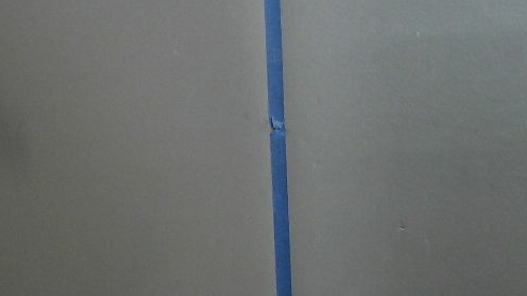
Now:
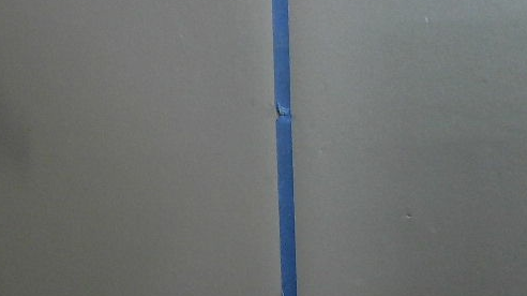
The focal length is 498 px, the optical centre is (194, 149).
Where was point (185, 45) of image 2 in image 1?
[180, 60]
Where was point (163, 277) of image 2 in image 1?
[159, 289]
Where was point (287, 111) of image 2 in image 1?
[281, 124]
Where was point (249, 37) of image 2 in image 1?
[242, 52]
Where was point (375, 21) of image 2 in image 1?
[367, 36]
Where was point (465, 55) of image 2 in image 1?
[456, 68]
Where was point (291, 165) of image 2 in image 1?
[286, 178]
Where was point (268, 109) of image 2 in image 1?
[262, 123]
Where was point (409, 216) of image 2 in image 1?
[403, 227]
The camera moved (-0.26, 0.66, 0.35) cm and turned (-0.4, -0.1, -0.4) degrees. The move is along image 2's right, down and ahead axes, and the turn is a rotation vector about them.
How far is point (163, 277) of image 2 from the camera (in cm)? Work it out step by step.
Same point in image 1: (159, 289)
Lens distortion: small
With the camera's turn undone = (159, 289) rotated by (0.4, 0.1, 0.4) degrees = (159, 285)
Parallax in y = 285 - 277 = 8 px, too small to triangulate
Estimated depth ≈ 32.3 cm
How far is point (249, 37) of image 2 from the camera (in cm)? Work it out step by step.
Same point in image 1: (242, 52)
Lens distortion: small
With the camera's turn undone = (242, 52) rotated by (0.4, 0.1, 0.4) degrees = (244, 49)
Parallax in y = 49 - 37 = 12 px
Pixels from centre = 49 - 149 = -100 px
Depth = (focal length × move down - pixels from centre × move ahead) / parallax = (498 × 0.66 - (-100) × 0.35) / 12 = (328.68 - (-35)) / 12 = 363.68 / 12 = 30.3 cm
